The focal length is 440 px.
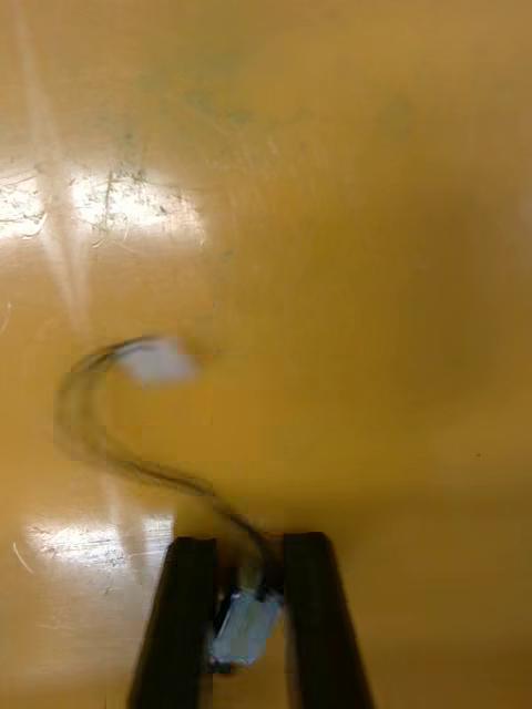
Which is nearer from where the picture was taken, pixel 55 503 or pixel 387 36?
pixel 387 36

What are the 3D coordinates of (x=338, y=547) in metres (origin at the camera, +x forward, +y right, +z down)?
(0.099, 0.019, 0.047)

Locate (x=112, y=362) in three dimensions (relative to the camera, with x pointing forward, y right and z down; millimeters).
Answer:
(87, -29, 4)

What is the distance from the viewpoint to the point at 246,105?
0.246 feet

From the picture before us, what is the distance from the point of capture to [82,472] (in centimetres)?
9.3

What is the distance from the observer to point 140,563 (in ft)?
0.327

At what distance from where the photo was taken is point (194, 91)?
74mm

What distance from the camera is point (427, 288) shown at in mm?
83

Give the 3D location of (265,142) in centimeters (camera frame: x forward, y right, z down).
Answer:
(7.7, 0.2, -3.6)

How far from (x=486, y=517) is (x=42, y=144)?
4.66 inches

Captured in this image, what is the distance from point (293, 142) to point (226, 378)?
46 mm

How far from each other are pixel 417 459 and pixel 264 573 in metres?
0.042

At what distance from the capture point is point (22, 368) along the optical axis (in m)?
0.087

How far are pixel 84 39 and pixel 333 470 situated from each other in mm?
93

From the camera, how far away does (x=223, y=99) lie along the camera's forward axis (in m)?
0.075

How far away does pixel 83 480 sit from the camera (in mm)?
94

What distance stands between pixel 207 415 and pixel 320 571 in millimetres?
39

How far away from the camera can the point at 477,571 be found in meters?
0.101

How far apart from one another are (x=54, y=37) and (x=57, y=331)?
5.1cm
